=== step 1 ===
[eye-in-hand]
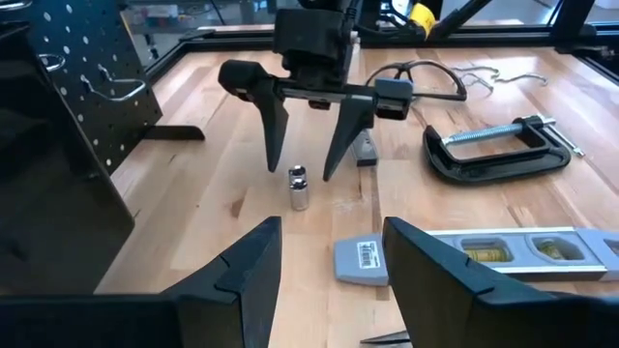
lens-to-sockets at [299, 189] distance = 11.3 inches
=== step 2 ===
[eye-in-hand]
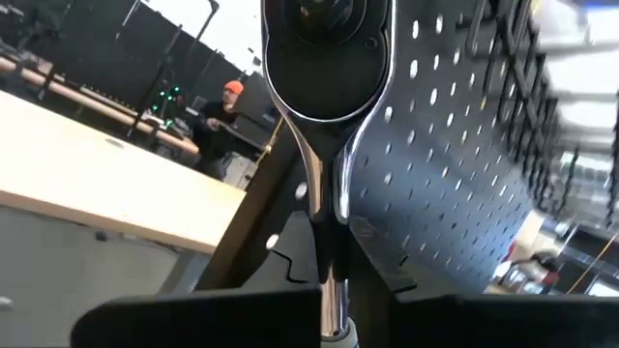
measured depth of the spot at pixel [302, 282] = 2.4 inches
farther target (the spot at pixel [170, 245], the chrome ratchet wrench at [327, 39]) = The spot at pixel [170, 245]
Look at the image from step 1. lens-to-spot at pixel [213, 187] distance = 13.0 inches
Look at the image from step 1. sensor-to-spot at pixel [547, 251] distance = 9.4 inches
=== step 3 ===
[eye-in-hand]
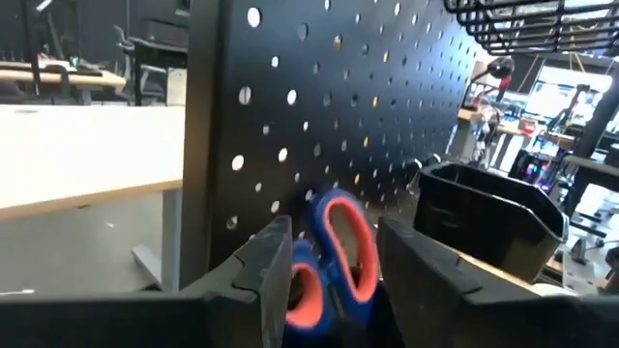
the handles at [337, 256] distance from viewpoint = 6.5 inches
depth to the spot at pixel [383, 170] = 9.2 inches
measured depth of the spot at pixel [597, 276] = 23.6 inches
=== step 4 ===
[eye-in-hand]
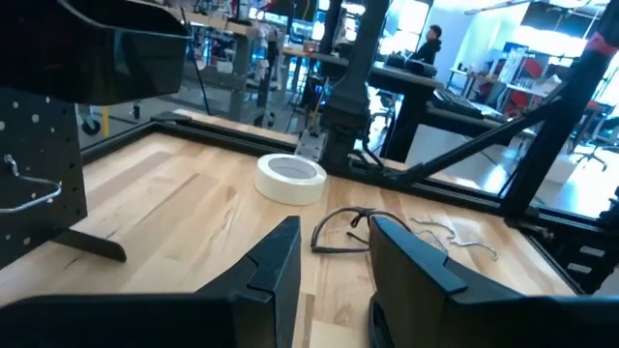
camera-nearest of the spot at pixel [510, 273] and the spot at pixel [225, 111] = The spot at pixel [510, 273]
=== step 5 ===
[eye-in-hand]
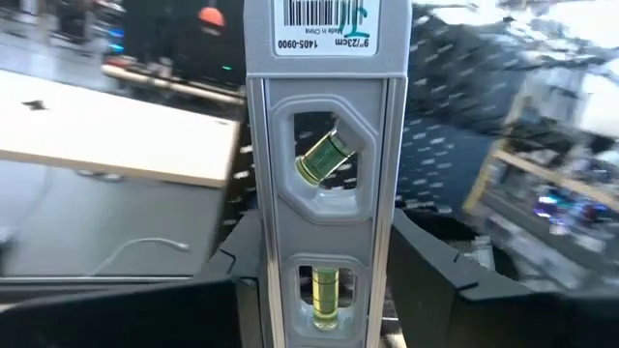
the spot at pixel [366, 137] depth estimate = 3.4 inches
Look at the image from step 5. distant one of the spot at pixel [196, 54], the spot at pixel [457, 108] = The spot at pixel [196, 54]
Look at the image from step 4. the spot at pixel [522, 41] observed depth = 175.4 inches
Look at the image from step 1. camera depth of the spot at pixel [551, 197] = 11.6 inches
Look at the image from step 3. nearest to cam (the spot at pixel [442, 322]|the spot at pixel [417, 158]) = The spot at pixel [442, 322]
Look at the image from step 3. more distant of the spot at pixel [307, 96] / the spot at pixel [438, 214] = The spot at pixel [438, 214]
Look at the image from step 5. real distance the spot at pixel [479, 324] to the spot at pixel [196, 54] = 102.3 inches
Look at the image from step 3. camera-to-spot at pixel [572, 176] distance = 40.0 inches
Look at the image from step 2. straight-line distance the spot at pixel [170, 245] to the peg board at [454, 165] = 25.2 inches
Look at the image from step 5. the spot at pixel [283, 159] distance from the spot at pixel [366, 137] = 0.9 inches
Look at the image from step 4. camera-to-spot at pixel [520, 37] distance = 174.9 inches
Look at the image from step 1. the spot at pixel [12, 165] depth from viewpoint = 5.4 inches
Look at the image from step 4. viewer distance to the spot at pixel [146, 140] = 22.7 inches
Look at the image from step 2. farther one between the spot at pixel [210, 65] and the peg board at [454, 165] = The spot at pixel [210, 65]
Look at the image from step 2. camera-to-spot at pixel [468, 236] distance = 10.3 inches
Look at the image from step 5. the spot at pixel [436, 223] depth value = 16.4 inches
